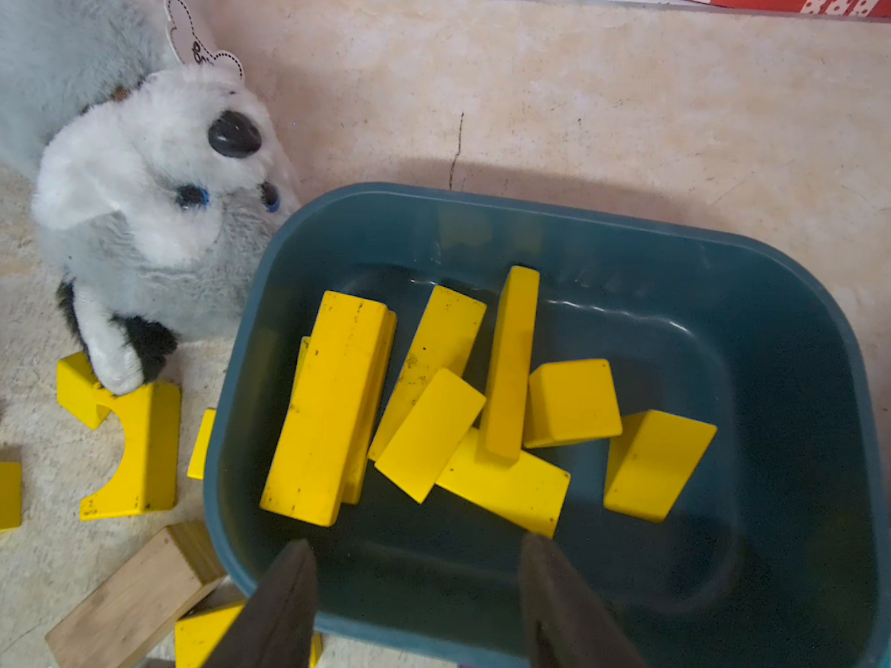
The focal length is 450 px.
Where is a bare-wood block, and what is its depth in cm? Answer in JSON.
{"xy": [102, 638], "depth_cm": 18.2}
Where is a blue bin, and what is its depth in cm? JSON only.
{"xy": [745, 591], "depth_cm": 19.8}
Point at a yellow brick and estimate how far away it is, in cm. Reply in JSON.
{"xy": [656, 454], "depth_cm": 20.1}
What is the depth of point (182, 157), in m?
0.178
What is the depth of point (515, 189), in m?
0.280
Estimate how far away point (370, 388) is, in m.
0.212
